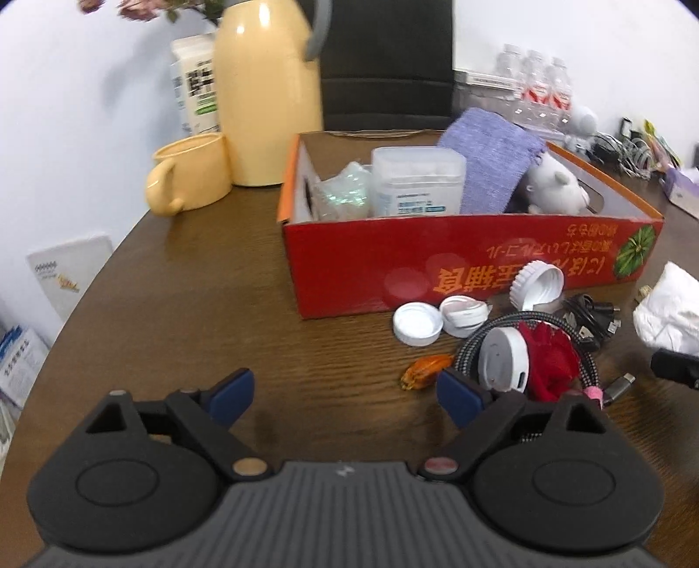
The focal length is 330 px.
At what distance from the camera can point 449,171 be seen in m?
0.211

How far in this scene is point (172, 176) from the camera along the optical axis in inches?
12.83

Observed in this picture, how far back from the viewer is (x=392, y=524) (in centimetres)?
4.3

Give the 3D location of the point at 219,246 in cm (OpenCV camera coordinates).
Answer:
(-12.0, -4.3, 29.2)

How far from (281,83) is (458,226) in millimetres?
291

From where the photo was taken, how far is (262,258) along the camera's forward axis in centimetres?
27.1

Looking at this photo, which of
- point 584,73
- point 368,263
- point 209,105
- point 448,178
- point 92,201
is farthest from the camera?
point 92,201

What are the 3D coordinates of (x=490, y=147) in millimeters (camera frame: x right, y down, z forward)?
(133, -134, 262)

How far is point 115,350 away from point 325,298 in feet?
0.534

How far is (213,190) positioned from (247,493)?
1.265 feet

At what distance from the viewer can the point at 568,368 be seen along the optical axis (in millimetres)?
127

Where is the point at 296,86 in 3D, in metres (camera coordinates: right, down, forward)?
(-0.060, -0.245, 0.332)

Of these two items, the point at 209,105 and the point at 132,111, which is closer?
the point at 209,105

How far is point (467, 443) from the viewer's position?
0.221 feet

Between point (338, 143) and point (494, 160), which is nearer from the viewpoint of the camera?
point (494, 160)

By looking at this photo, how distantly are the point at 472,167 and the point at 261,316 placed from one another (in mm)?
219

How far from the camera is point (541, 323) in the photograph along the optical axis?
14.5 cm

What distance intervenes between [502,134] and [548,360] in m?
0.233

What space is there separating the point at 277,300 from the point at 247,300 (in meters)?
0.023

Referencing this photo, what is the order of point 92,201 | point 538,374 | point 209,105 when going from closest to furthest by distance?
1. point 538,374
2. point 209,105
3. point 92,201

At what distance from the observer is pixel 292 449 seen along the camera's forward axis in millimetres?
145

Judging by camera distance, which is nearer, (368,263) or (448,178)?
(368,263)

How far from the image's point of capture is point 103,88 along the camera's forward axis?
45.9 cm
